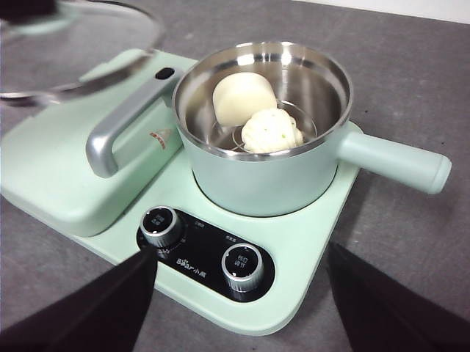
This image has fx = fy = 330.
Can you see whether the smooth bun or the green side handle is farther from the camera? smooth bun
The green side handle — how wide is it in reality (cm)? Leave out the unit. 2.8
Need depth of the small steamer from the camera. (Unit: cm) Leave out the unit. 29.2
